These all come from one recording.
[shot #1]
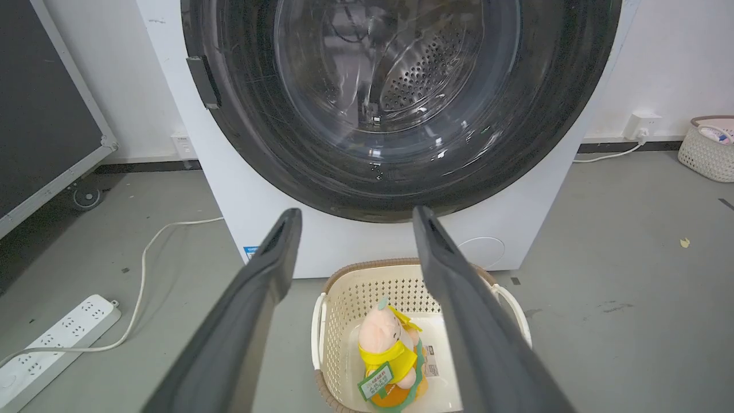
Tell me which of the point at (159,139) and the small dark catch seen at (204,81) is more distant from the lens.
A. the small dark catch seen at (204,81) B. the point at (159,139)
B

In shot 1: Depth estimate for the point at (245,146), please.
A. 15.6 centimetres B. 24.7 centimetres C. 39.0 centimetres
C

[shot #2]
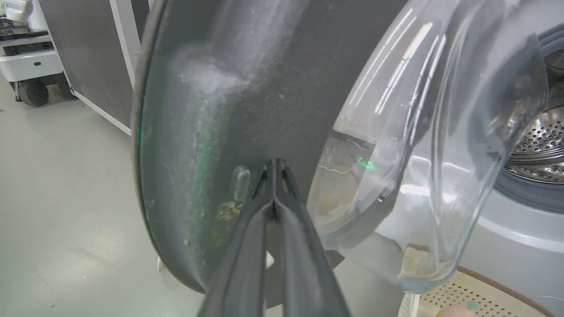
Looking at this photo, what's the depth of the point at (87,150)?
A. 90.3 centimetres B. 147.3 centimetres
A

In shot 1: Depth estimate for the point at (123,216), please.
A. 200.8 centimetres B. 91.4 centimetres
B

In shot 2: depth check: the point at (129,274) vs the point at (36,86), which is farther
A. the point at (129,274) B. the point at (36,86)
B

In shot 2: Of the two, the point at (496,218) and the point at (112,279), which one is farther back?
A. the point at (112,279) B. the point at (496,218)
A

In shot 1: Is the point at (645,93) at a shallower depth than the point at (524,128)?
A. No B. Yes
A

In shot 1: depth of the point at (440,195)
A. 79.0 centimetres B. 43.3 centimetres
B

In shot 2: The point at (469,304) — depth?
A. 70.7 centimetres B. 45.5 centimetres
B

